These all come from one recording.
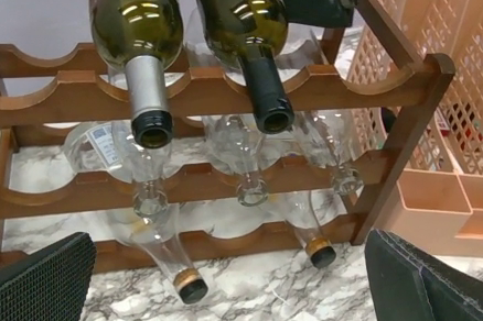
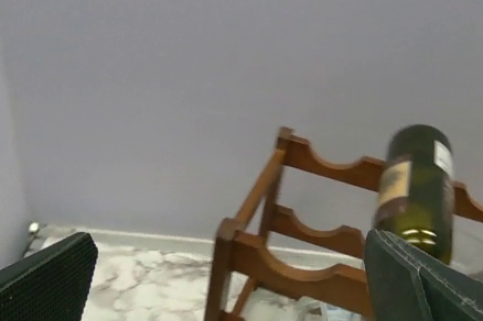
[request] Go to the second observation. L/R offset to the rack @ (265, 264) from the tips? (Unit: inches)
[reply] right: 0.8
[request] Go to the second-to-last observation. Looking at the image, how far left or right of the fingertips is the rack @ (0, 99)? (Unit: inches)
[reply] left: 6.8
